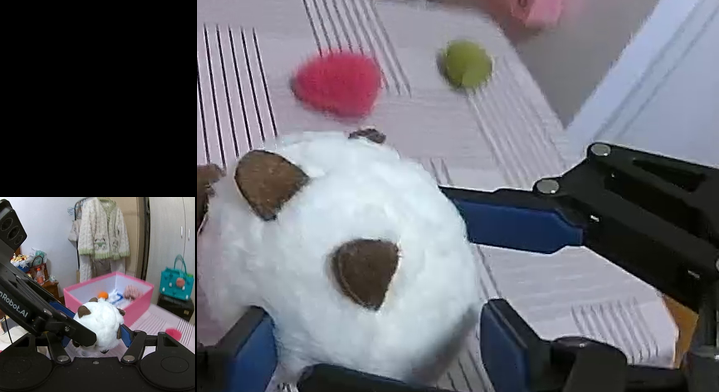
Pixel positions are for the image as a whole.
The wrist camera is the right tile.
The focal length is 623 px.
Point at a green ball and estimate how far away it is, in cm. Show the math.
Location: (466, 64)
Edges: (446, 46), (485, 85)
Apparent span = √((485 - 446)² + (85 - 46)²) = 55 px
Physical span ≈ 4.8 cm
Distance = focal length · physical span / apparent span = 623 · 4.8 / 55 = 54.4 cm
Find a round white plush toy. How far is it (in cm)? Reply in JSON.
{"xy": [336, 257], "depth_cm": 14.9}
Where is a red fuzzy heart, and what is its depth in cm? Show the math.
Location: (336, 82)
Edges: (297, 69), (378, 96)
Apparent span = √((378 - 297)² + (96 - 69)²) = 85 px
Physical span ≈ 6.3 cm
Distance = focal length · physical span / apparent span = 623 · 6.3 / 85 = 46.2 cm
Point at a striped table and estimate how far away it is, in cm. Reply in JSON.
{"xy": [221, 73], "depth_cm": 44.7}
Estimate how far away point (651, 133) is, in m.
1.188
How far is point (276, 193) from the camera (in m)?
0.158
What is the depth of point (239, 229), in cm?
16.1
